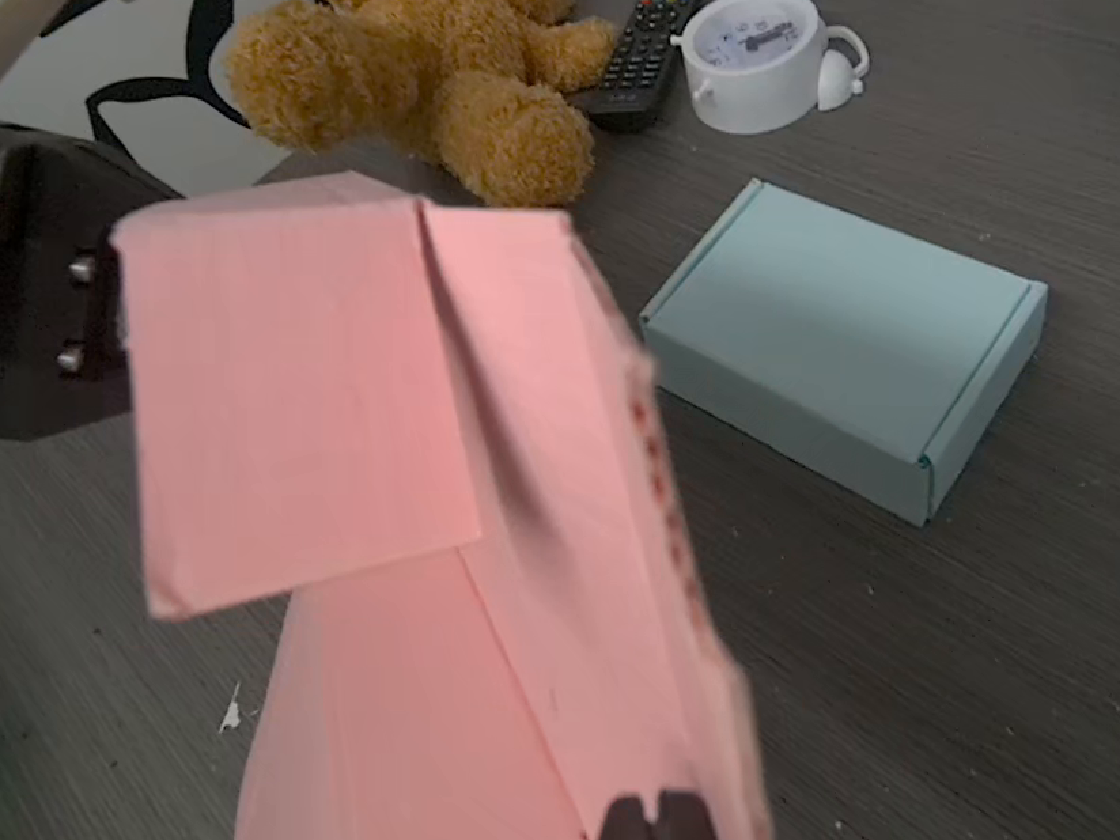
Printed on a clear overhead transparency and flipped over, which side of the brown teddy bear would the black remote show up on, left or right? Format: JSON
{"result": "left"}
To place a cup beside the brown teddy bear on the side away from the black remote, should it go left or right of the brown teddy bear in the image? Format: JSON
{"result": "left"}
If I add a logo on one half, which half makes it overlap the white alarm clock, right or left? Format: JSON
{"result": "right"}
